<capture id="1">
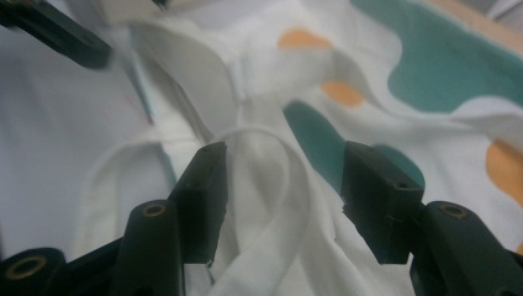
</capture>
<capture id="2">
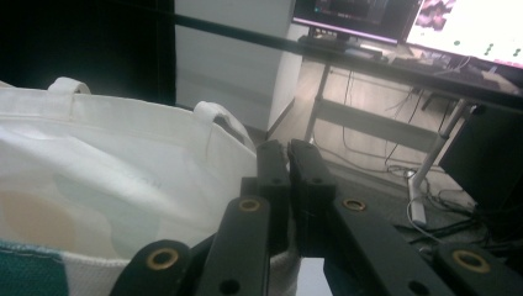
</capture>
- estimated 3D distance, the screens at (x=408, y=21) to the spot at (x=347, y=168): 0.935 m.
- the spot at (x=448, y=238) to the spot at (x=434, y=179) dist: 0.557 m.
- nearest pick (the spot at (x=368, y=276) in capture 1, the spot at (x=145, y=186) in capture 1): The spot at (x=368, y=276) in capture 1.
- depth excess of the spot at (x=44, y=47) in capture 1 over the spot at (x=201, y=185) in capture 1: 0.192 m.
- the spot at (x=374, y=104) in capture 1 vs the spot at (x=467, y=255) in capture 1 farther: The spot at (x=374, y=104) in capture 1.
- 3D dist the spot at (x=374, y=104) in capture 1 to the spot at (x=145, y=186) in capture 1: 0.199 m.
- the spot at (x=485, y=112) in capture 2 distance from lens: 1.517 m.
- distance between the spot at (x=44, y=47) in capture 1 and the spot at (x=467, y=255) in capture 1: 0.354 m.
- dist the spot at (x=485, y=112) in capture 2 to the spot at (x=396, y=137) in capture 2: 0.481 m.
